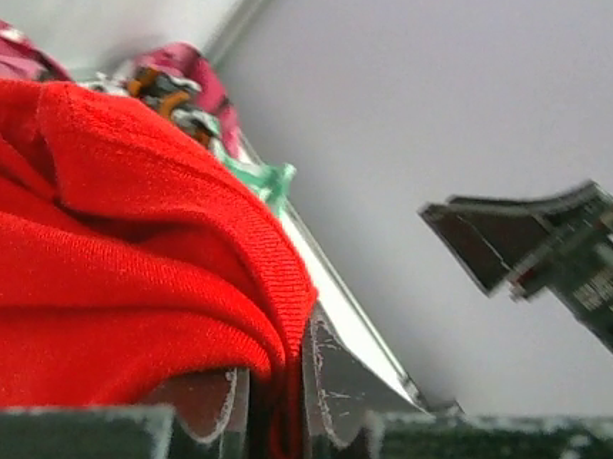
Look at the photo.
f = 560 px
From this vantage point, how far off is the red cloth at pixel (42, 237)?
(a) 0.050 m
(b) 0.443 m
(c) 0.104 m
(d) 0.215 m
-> c
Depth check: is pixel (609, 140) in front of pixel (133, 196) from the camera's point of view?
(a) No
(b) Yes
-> a
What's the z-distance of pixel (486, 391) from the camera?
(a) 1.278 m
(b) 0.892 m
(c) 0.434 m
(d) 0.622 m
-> b
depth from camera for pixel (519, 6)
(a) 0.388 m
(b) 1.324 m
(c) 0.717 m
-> c
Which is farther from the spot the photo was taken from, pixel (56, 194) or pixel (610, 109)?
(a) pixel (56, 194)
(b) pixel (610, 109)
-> b
